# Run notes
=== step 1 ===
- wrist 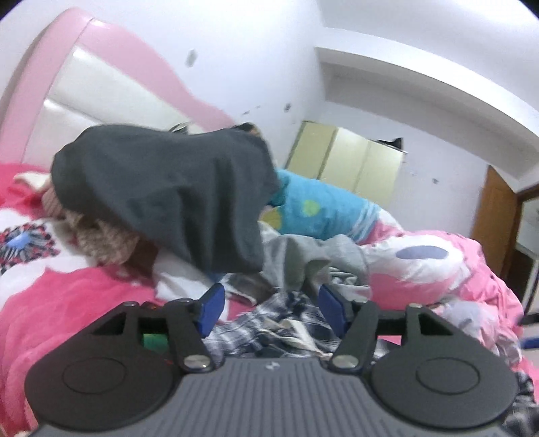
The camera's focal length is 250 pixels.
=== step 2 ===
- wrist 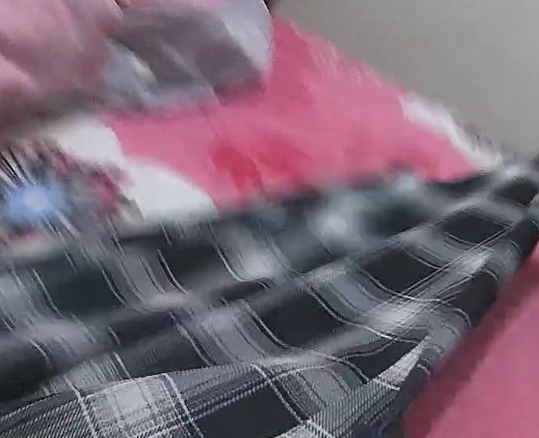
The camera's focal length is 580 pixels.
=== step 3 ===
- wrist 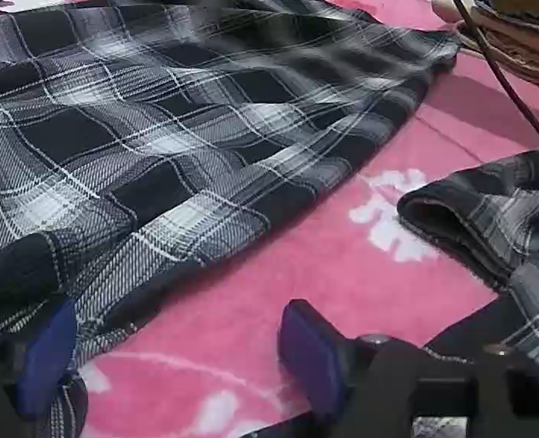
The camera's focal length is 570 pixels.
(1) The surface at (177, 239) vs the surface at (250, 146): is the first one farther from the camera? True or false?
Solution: False
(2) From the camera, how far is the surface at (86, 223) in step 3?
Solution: Somewhere near 16.7 cm.
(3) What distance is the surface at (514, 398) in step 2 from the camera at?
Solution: It's about 28.4 cm away.
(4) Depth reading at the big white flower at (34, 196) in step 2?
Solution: It's roughly 32.9 cm from the lens.
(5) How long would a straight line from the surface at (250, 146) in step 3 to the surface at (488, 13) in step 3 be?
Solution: They're about 34.2 cm apart.
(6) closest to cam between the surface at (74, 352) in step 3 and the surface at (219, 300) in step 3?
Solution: That's the surface at (74, 352) in step 3.
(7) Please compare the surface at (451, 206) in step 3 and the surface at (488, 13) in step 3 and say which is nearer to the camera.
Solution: Should be the surface at (451, 206) in step 3.
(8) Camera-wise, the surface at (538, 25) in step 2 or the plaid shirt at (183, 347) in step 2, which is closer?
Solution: The plaid shirt at (183, 347) in step 2, it seems.
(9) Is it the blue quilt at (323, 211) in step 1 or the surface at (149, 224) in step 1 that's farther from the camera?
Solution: The blue quilt at (323, 211) in step 1 lies farther out.
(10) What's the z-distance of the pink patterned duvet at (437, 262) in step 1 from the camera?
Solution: The pink patterned duvet at (437, 262) in step 1 sits about 59.2 cm away.
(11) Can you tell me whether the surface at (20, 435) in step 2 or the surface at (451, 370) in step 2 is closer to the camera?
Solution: That's the surface at (20, 435) in step 2.
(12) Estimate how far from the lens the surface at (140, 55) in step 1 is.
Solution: Looks like 70.7 cm.
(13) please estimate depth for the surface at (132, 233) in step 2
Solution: About 31.5 cm from the camera.
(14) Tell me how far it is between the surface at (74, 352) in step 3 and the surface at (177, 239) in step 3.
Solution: Around 5.4 cm, point to point.
